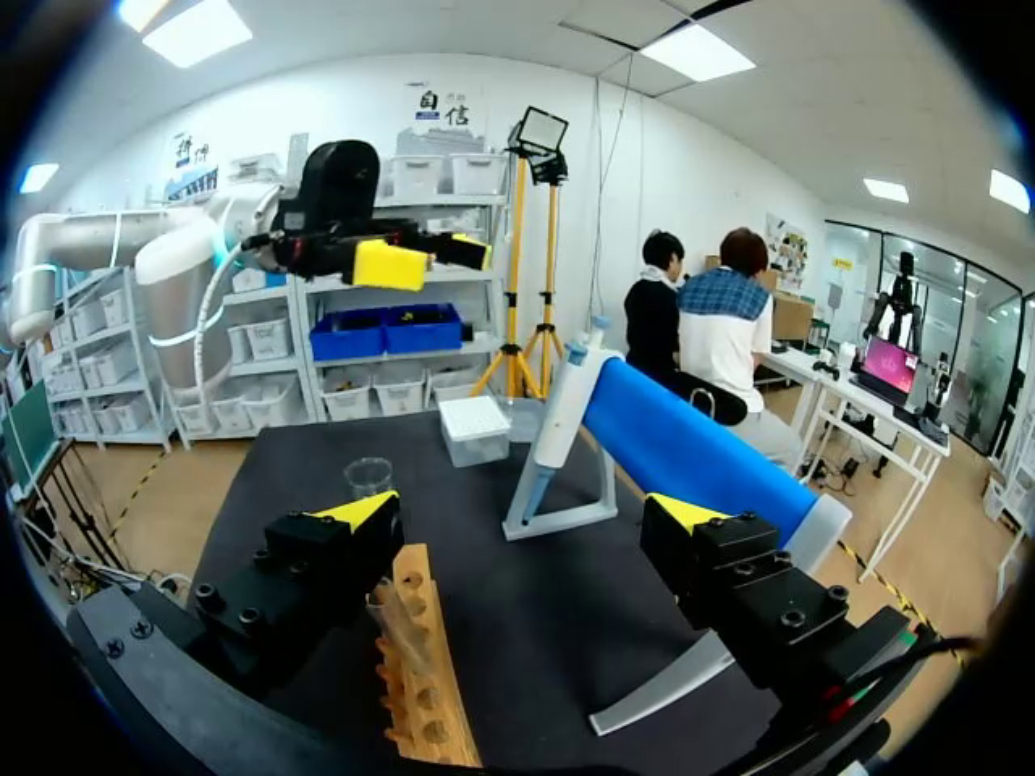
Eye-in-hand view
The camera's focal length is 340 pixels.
What's the grasp width for the white box? Round it.
Answer:
11 cm
checking depth order, the pipette or the white box nearer the camera?
Answer:
the pipette
